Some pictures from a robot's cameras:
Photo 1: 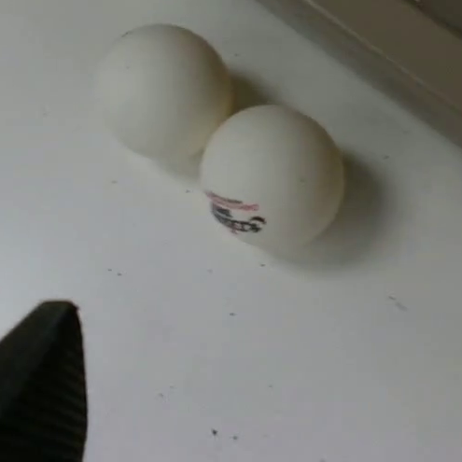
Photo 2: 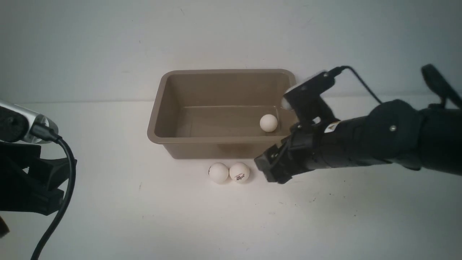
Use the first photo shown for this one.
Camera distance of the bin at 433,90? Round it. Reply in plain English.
17 cm from the camera.
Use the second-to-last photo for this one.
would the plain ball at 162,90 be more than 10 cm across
no
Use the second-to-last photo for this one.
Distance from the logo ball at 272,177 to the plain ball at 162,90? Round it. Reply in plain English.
~4 cm
